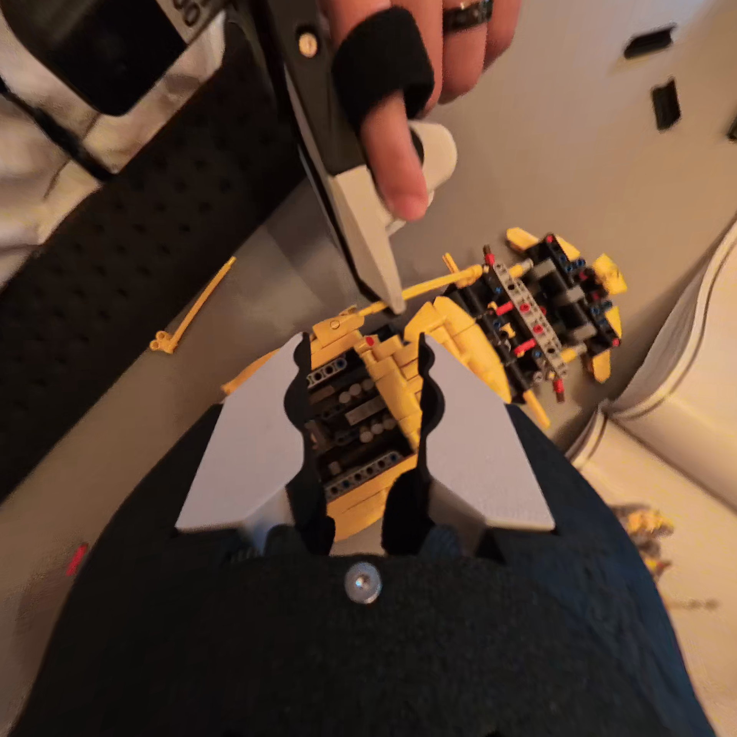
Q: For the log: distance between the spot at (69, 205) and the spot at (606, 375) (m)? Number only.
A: 0.406
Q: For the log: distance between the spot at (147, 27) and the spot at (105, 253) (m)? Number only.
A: 0.149
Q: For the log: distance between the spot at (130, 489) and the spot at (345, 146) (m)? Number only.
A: 0.270
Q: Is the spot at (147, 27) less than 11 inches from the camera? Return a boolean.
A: True
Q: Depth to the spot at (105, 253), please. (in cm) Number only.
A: 22.2
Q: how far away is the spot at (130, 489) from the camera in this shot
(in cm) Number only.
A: 23.2
